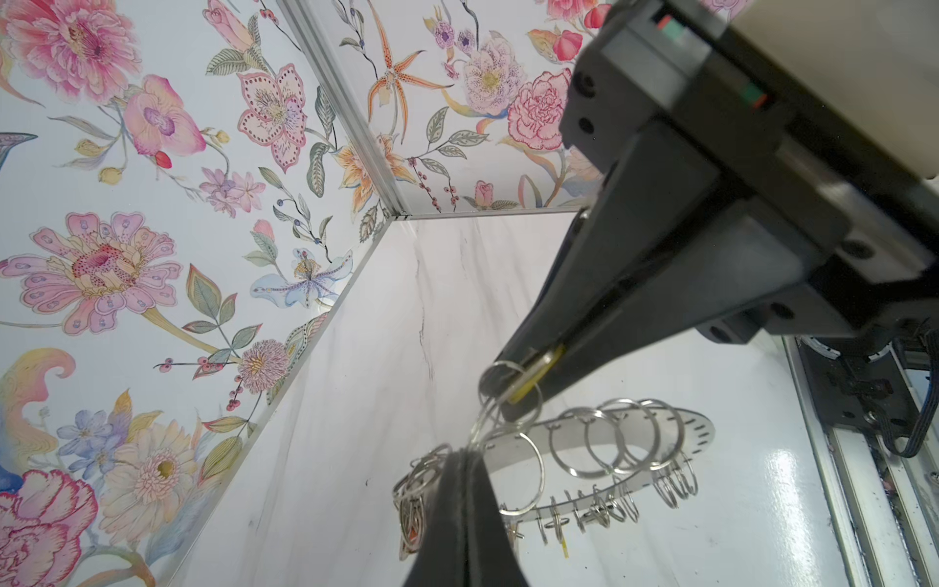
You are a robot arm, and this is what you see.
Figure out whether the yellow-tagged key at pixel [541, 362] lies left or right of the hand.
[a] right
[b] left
a
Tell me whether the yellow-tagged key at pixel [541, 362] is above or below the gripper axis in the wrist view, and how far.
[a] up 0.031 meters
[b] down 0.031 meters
a
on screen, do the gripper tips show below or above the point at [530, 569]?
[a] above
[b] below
a
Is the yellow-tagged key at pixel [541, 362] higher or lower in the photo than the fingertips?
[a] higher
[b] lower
a
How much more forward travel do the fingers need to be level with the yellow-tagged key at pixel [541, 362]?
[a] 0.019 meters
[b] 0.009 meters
b
